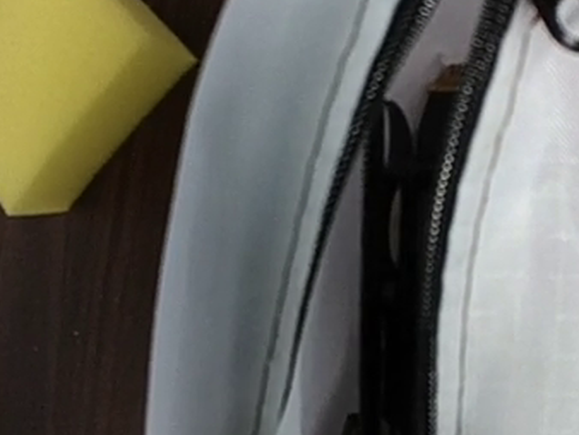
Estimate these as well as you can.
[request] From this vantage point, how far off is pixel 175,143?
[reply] Maybe 0.176 meters.
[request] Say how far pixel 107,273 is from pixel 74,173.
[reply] About 0.035 meters, straight-line.
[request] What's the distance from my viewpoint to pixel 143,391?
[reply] Estimated at 0.185 meters.
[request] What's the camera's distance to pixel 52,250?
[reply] Roughly 0.193 meters from the viewpoint.
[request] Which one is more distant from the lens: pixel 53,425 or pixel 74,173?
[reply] Pixel 53,425 is further.
